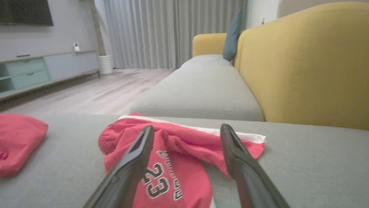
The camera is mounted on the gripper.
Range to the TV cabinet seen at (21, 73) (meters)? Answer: I'd estimate 1.806 m.
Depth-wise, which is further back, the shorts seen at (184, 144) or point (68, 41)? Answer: That would be point (68, 41).
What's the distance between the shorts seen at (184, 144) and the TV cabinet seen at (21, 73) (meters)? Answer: Estimated: 2.435 m.
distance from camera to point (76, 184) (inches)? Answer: I'd estimate 9.7 in.
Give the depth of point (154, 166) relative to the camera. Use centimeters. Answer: It's roughly 19.0 cm from the lens.
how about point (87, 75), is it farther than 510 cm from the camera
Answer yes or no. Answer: No.
